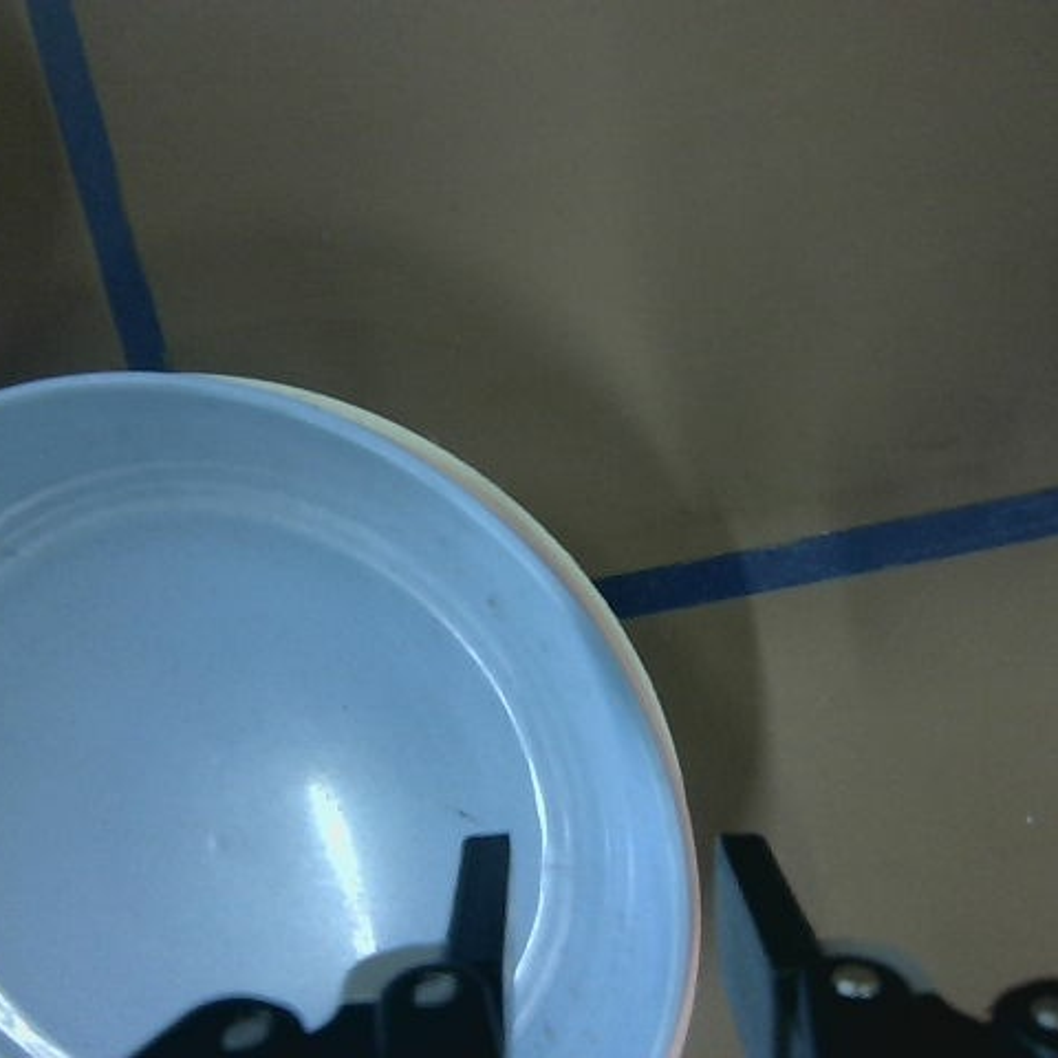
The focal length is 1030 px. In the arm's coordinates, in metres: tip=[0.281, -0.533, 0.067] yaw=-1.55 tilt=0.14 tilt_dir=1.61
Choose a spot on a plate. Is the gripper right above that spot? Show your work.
Plate: pixel (197, 655)
Going straight down, the gripper lands at: (627, 798)
Offset right in the image ≈ -0.095 m
Offset up in the image ≈ 0.025 m
Image right, in the arm's axes = (cos(yaw), sin(yaw)) = (cos(-1.55), sin(-1.55)) = (0.021, -1.000)
Image up, in the arm's axes = (-sin(yaw), cos(yaw)) = (1.000, 0.021)
Move = offset right · image right + offset up · image up = -0.095 · (0.021, -1.000) + 0.025 · (1.000, 0.021) = (0.023, 0.096) m
Goal = tip + move = (0.281, -0.533) + (0.023, 0.096) = (0.304, -0.437) m
Distance to move = √(0.023² + 0.096²) = 0.099 m
Lined up (within 0.02 m)? 0.099 ≥ 0.02, so no
